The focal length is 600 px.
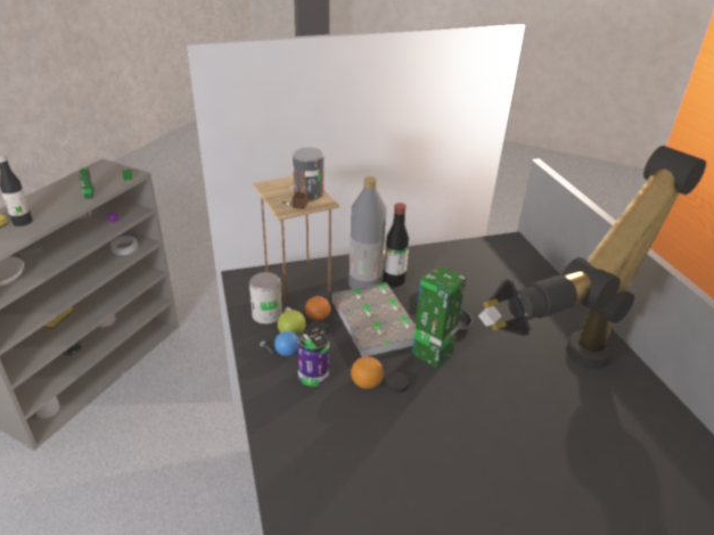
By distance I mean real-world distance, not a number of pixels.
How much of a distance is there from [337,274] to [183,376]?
1.03 meters

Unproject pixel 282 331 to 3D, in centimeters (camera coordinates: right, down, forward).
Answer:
(-17.5, 15.2, 139.3)

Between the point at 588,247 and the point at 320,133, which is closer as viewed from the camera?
the point at 588,247

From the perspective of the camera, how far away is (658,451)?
119.1cm

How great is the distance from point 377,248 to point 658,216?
0.62 meters

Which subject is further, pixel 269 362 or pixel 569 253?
pixel 569 253

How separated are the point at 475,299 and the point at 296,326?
0.48m

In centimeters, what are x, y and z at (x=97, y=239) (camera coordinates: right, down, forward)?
(-90.8, -9.7, 203.5)

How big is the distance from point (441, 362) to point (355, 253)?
35.1 centimetres

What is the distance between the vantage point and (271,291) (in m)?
1.40

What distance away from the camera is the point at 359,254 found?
1506mm

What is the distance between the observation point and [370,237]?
4.827 feet

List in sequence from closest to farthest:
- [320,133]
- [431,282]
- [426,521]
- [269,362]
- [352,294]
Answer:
1. [426,521]
2. [431,282]
3. [269,362]
4. [352,294]
5. [320,133]

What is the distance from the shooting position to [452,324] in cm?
132.4

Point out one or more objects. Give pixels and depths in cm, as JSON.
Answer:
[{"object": "jar", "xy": [313, 356], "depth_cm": 123.6}, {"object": "can", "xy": [265, 297], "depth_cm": 140.5}, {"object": "box", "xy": [437, 315], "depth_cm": 127.9}, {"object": "ball", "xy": [286, 343], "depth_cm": 133.3}]

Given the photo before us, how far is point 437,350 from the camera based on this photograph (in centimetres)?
132.6

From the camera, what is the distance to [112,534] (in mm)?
1784

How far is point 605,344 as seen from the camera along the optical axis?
136.5 cm
